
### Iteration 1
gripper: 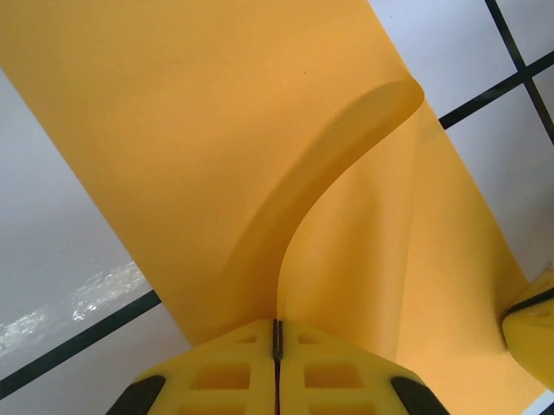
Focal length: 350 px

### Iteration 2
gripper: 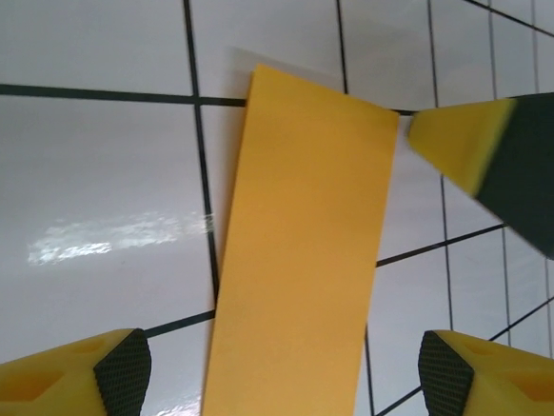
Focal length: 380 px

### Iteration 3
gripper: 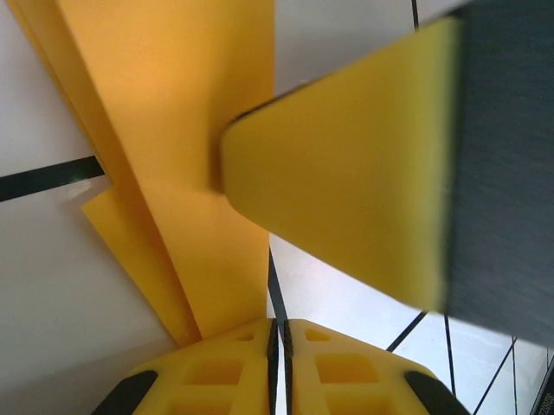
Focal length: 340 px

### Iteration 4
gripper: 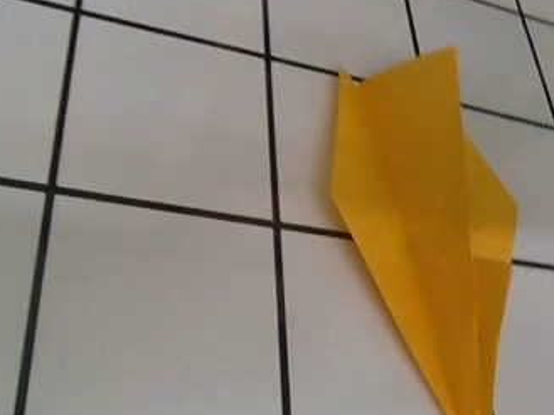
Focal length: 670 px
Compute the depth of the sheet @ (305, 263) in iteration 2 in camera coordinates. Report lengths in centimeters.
20 centimeters

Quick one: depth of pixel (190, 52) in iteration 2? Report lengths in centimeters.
17 centimeters

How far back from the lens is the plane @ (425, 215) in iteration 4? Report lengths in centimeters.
32 centimeters

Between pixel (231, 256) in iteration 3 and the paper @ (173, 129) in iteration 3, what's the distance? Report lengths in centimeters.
3 centimeters

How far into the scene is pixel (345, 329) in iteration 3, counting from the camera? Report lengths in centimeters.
12 centimeters

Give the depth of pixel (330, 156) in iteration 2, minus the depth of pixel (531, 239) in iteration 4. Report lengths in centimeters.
-17 centimeters

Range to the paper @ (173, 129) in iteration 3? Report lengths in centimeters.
6 centimeters

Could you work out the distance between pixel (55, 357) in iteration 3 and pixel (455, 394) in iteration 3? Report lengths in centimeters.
21 centimeters

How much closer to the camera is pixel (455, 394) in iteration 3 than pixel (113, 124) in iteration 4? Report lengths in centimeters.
10 centimeters

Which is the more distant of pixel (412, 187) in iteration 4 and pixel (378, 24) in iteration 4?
pixel (378, 24) in iteration 4

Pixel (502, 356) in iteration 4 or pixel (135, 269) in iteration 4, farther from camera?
pixel (502, 356) in iteration 4

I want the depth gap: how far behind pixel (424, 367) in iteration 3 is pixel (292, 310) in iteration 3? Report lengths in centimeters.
4 centimeters

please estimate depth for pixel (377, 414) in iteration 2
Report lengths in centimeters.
24 centimeters

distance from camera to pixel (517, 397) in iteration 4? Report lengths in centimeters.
31 centimeters

